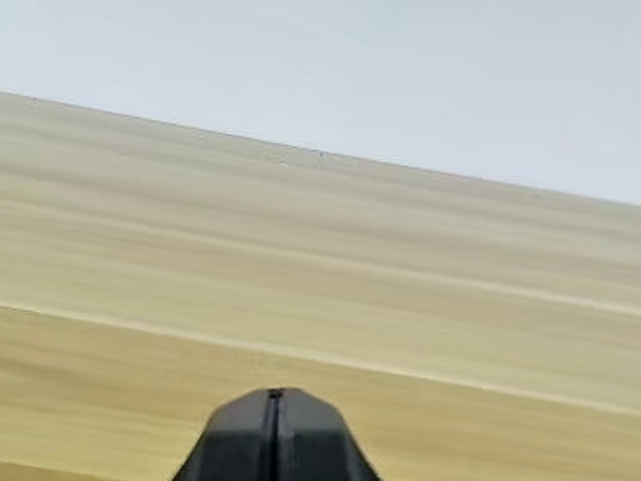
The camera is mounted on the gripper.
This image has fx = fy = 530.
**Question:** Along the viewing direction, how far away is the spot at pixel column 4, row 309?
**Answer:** From the lens, the spot at pixel column 4, row 309 is about 192 mm away.

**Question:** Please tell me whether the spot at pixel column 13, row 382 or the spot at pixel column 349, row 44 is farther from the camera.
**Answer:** Seen from the camera, of the spot at pixel column 13, row 382 and the spot at pixel column 349, row 44 the further one is the spot at pixel column 349, row 44.

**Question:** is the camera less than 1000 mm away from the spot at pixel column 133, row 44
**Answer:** Yep

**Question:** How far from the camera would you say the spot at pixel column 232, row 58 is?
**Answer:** The range from the camera to the spot at pixel column 232, row 58 is 568 mm.

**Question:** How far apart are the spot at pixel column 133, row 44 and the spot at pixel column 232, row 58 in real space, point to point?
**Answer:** A straight line from the spot at pixel column 133, row 44 to the spot at pixel column 232, row 58 would be 99 mm long.

